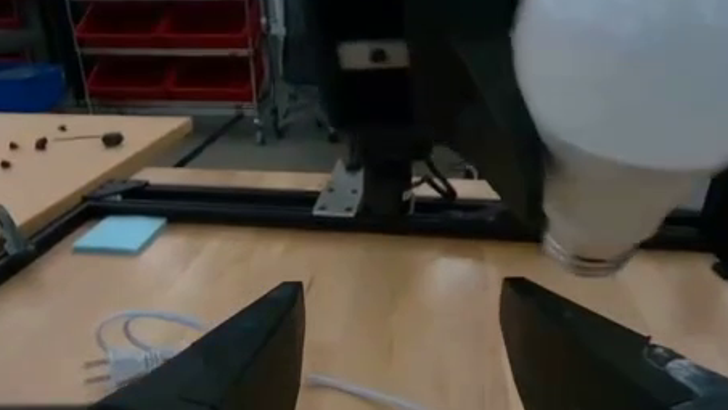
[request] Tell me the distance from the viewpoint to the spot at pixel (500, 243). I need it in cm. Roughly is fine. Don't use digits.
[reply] Fifty-seven centimetres
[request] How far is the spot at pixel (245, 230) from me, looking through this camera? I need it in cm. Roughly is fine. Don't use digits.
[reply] Sixty centimetres
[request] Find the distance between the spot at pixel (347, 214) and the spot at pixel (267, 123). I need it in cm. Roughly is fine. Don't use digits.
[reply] Three hundred four centimetres
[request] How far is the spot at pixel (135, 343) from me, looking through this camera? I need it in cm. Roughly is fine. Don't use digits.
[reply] Forty-two centimetres
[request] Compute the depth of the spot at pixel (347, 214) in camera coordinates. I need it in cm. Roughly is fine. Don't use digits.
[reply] Fifty-nine centimetres
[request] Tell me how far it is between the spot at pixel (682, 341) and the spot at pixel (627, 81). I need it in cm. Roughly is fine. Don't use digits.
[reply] Forty-one centimetres
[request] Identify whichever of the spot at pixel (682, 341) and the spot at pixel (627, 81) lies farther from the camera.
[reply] The spot at pixel (682, 341)
